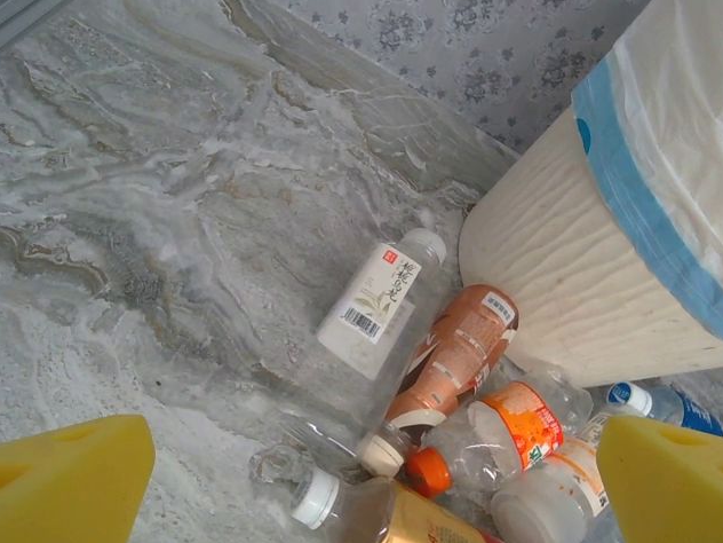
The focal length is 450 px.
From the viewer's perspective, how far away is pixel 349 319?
12.15 inches

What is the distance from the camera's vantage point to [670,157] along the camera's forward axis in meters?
0.235

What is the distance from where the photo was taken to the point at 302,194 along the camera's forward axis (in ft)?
1.301

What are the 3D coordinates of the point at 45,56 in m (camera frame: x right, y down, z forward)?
(-0.250, -0.169, 0.354)

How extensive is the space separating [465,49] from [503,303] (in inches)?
11.89

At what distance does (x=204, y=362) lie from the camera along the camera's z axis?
1.009ft

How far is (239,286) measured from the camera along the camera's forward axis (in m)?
0.339

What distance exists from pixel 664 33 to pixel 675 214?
3.95 inches

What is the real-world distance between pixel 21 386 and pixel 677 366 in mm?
437

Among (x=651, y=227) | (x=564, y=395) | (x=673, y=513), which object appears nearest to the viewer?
(x=673, y=513)

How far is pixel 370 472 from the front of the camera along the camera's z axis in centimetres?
30.7

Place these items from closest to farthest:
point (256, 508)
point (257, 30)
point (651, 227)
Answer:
point (651, 227) → point (256, 508) → point (257, 30)

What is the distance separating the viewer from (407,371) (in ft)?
1.077

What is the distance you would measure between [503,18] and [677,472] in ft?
1.598

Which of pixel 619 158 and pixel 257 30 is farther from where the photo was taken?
pixel 257 30

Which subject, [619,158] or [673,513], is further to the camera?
[619,158]

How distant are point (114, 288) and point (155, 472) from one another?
0.403 feet

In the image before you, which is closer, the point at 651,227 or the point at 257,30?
the point at 651,227

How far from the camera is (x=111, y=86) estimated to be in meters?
0.366

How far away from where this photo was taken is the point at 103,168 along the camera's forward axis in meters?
0.335

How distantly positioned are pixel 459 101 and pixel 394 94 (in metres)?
0.092

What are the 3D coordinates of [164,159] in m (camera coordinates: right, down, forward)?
(-0.157, -0.089, 0.358)

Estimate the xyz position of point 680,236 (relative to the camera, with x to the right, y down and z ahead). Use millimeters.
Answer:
(178, -19, 245)
